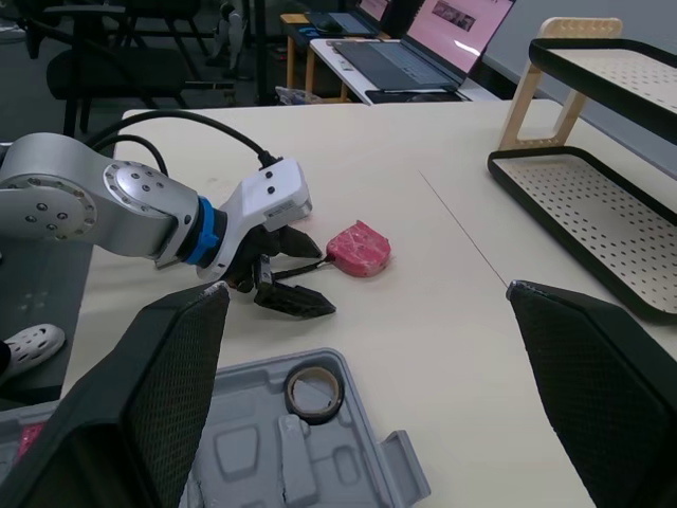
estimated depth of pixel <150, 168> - 29.9 cm
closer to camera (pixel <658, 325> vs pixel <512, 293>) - pixel <512, 293>
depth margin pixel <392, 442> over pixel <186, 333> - 18.2 cm
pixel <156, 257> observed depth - 31.6 cm
